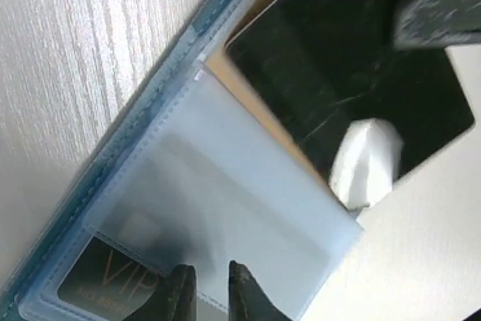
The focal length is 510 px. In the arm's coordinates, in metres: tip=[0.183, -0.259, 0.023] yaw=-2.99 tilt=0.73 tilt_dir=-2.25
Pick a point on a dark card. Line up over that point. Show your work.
Dark card: at (318, 56)
Going straight down, the gripper lands at: (199, 269)
Offset right in the picture ~ 0.038 m
Offset up in the picture ~ 0.060 m
Picture right, in the arm's axes = (cos(yaw), sin(yaw)) = (cos(-2.99), sin(-2.99)) = (-0.989, -0.151)
Picture up, in the arm's axes = (-sin(yaw), cos(yaw)) = (0.151, -0.989)
Move = offset right * picture right + offset up * picture up = 0.038 * (-0.989, -0.151) + 0.060 * (0.151, -0.989) = (-0.029, -0.065) m
Target = tip + move = (0.183, -0.259) + (-0.029, -0.065) = (0.154, -0.324) m
Length of the move = sqrt((-0.029)**2 + (-0.065)**2) = 0.071 m
Lined up to begin with (within 0.02 m)? 0.071 >= 0.02, so no
